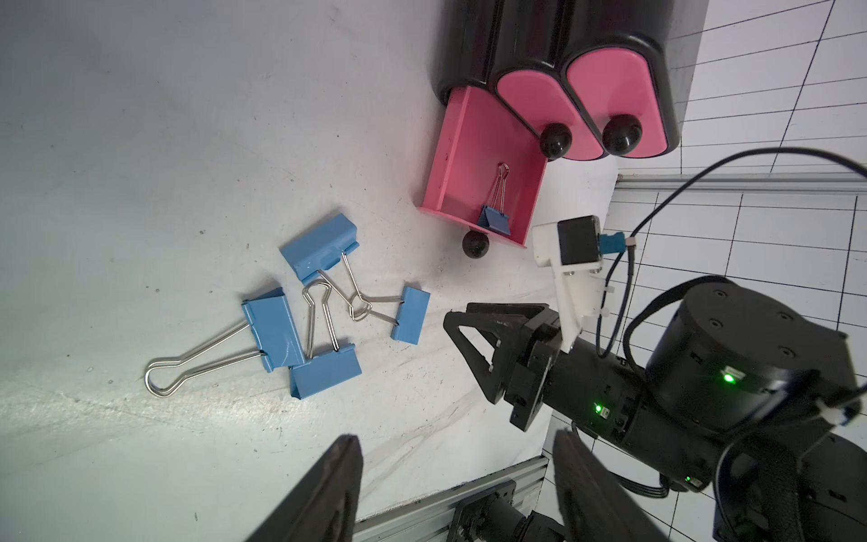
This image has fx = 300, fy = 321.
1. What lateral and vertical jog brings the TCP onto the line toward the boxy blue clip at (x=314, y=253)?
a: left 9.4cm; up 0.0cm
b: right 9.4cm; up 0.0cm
a
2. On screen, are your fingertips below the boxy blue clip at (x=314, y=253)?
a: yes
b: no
a
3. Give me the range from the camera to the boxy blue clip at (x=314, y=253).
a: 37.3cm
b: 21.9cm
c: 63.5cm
b
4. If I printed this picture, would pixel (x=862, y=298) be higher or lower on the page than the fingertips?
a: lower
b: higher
b
